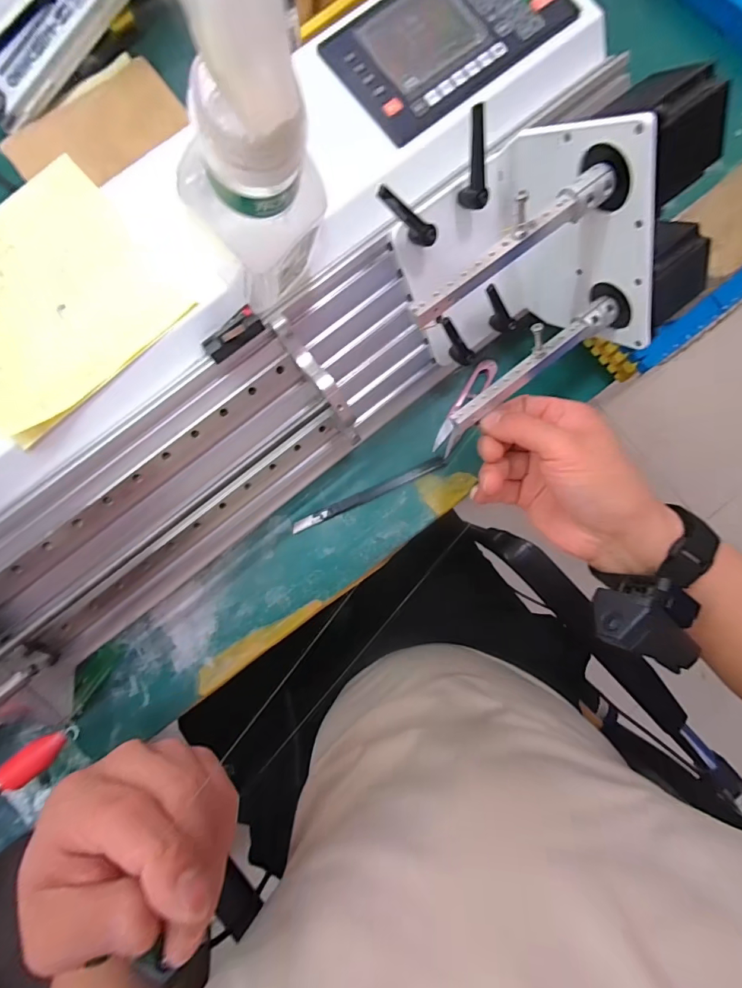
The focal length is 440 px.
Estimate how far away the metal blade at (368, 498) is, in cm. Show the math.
Opposite edges: (292, 531), (446, 459)
True size ≈ 16.0 cm
Size in the image = √((446 − 292)² + (531 − 459)²) = 170 px
Depth = focal length × true size / size in the image = 440 × 16.0 / 170 = 41.4 cm
